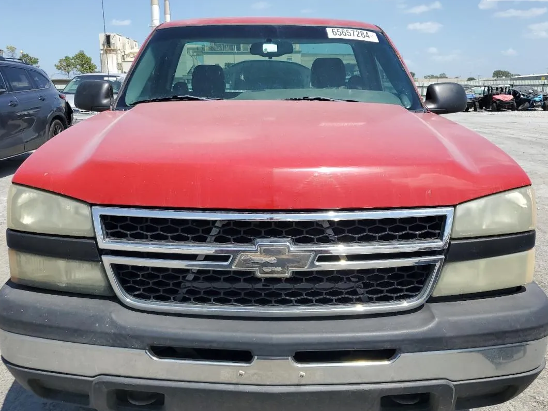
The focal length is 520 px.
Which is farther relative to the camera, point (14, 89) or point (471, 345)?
point (14, 89)

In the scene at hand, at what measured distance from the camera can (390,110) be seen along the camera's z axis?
2650 mm

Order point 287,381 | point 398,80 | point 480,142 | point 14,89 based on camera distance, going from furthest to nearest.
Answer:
point 14,89 → point 398,80 → point 480,142 → point 287,381

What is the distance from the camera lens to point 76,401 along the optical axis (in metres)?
1.83

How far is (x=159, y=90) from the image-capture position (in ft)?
10.1

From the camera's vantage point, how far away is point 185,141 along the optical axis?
6.37 ft

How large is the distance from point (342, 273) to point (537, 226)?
4.71 meters

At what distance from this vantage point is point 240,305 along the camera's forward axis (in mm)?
1760

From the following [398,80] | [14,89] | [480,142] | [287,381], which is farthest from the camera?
[14,89]

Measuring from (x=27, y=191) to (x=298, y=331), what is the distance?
3.54 ft

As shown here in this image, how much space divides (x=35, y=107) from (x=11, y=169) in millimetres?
1199

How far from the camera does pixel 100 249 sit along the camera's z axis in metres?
1.78

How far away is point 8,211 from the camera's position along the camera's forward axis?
1.89m

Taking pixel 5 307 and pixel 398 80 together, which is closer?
pixel 5 307

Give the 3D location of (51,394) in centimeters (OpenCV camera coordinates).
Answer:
(-81, 69, 188)

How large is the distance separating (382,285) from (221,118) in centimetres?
103

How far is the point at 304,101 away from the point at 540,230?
12.6ft

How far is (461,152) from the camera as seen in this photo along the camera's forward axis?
1994 millimetres

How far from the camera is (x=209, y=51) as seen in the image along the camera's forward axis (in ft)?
10.9

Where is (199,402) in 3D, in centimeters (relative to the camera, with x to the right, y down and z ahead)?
(-25, 66, 171)

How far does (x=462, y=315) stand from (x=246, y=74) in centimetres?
202

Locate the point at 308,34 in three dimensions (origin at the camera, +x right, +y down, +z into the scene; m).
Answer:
(0.22, -1.09, 3.36)
